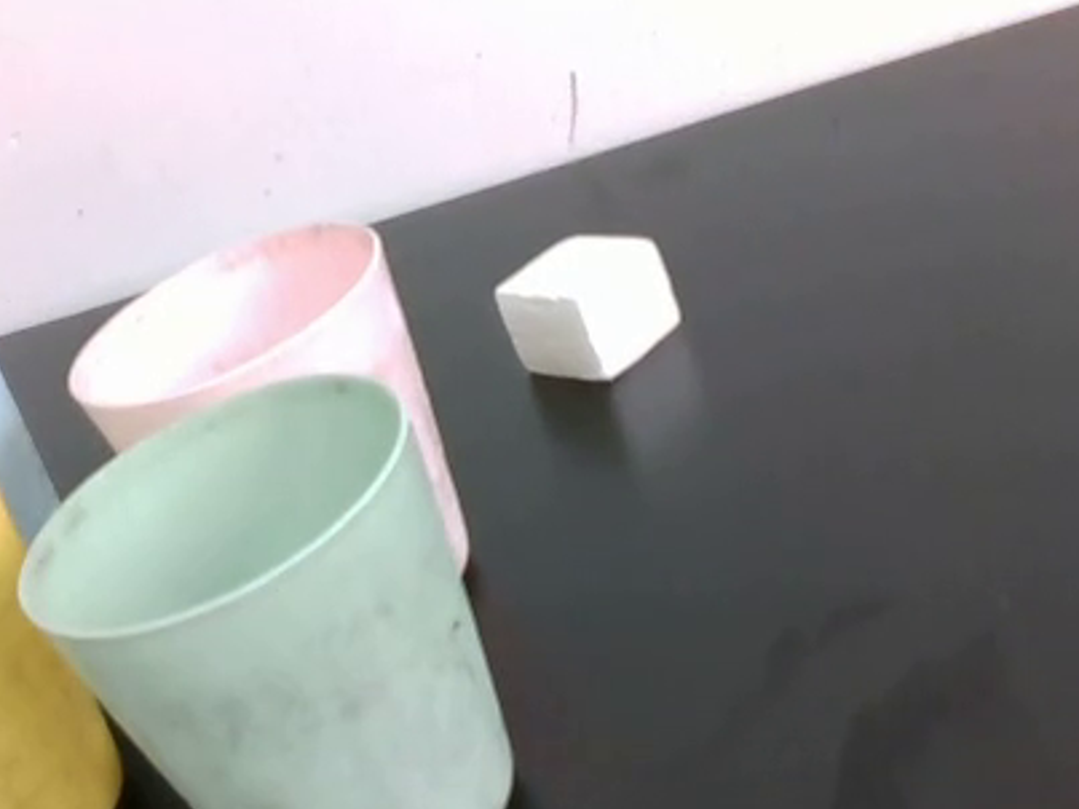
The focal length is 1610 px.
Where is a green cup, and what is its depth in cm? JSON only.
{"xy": [261, 617], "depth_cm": 24.0}
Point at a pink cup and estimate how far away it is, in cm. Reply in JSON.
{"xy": [220, 317], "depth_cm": 42.8}
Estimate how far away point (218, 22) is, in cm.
58.5
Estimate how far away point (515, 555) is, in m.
0.357
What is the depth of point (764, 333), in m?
0.388
